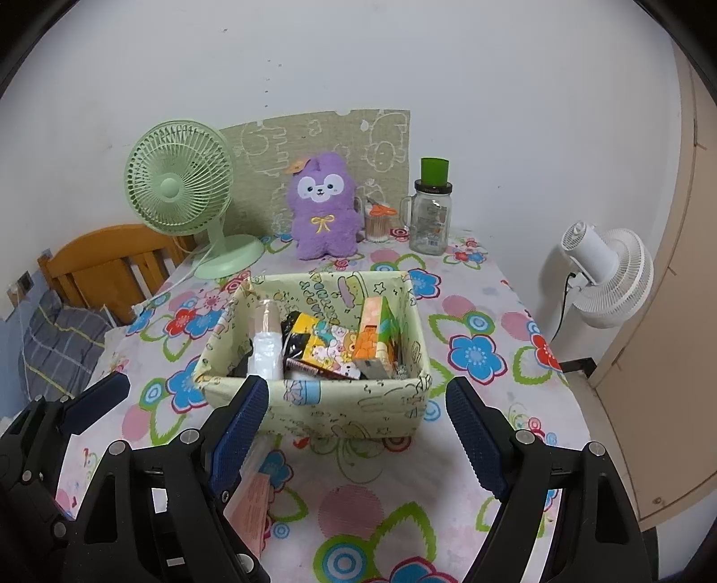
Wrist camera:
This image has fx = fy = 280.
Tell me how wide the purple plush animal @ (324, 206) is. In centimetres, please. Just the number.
12.4

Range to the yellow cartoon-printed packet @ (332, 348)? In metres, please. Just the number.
0.257

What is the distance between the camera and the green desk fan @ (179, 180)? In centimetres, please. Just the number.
33.7

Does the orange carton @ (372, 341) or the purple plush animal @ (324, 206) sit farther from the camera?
purple plush animal

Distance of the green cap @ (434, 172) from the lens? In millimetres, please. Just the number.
434

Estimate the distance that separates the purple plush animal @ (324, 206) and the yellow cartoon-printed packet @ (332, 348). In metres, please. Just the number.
0.326

